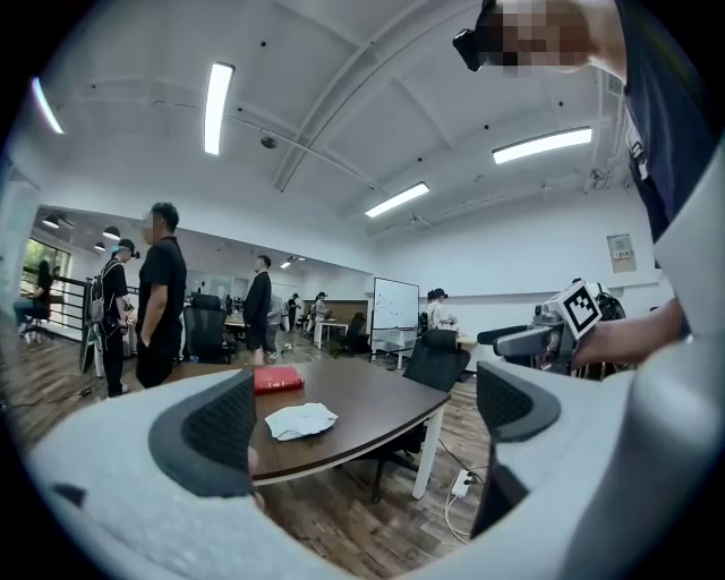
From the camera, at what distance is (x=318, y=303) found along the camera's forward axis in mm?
5106

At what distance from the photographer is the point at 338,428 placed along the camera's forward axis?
18.64 inches

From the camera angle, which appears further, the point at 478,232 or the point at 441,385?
the point at 478,232

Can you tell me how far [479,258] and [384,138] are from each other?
2.714 metres

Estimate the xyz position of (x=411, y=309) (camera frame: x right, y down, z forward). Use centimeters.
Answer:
(96.9, 48.9, 367.9)

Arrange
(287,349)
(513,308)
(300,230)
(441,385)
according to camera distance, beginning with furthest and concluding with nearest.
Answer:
(287,349)
(300,230)
(513,308)
(441,385)

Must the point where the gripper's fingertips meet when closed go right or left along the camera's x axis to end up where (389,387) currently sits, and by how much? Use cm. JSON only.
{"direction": "right", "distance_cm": 10.6}

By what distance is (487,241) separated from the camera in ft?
9.386

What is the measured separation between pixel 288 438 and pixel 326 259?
3.784 meters

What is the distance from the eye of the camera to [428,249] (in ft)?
12.618

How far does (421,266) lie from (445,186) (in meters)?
1.847

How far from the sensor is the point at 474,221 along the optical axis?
3067 millimetres

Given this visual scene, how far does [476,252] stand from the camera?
302.0cm

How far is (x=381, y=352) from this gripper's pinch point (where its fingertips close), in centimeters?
424.2

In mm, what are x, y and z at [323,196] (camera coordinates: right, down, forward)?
(-1033, -2123, 3619)

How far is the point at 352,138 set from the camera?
6.999 feet

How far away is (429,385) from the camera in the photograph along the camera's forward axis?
1.126 metres

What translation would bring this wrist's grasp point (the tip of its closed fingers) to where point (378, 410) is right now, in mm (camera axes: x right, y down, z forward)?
(37, 451, 499)

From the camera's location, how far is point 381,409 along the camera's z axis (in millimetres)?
617

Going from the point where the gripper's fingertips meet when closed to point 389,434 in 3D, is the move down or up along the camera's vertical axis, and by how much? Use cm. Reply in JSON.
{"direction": "down", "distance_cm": 44.9}

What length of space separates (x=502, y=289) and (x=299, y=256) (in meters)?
4.105

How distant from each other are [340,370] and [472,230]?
139.73 inches

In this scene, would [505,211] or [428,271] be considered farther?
[428,271]

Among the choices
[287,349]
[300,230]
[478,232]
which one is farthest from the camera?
[287,349]

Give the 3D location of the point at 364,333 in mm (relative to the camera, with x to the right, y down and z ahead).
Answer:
(-99, 1247, 4520)

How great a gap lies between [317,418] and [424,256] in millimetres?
3947

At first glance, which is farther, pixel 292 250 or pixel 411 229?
pixel 411 229
